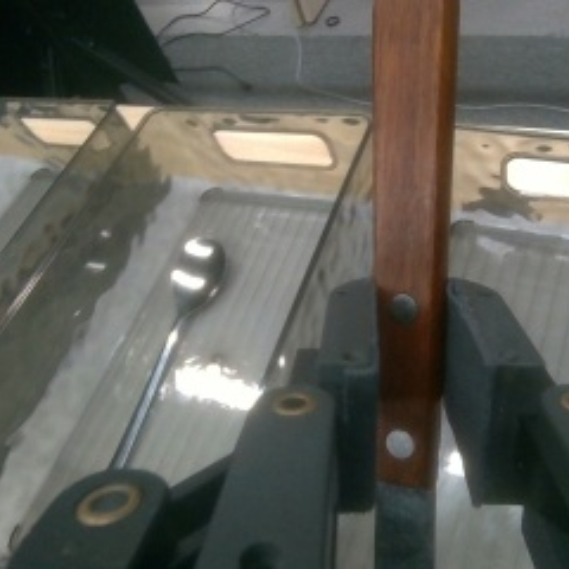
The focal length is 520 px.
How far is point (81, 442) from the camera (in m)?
0.297
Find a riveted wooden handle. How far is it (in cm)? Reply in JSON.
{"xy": [416, 24], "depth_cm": 7.9}
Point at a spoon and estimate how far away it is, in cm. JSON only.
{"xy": [200, 271], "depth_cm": 31.7}
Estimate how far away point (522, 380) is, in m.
0.071
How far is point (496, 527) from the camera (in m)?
0.228
